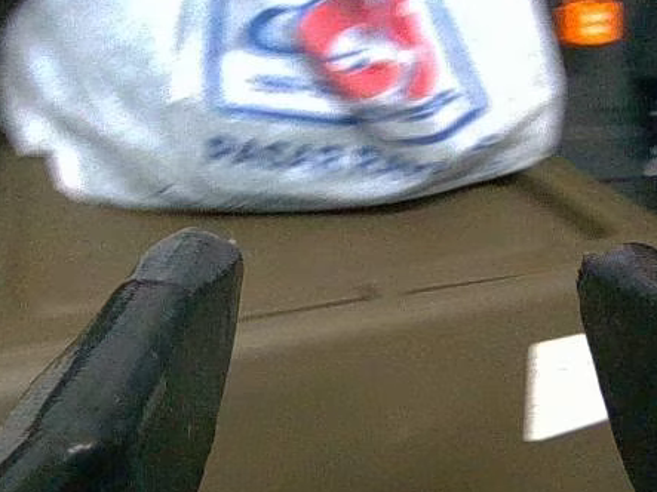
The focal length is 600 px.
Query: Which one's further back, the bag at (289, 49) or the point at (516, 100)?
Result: It would be the point at (516, 100).
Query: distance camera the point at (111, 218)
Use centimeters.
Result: 31.8cm or so.
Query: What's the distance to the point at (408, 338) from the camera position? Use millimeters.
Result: 267mm.
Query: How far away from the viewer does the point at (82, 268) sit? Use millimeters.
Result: Around 276mm.
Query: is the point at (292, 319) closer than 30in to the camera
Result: Yep.
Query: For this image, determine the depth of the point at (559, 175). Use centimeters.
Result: It's 39.5cm away.
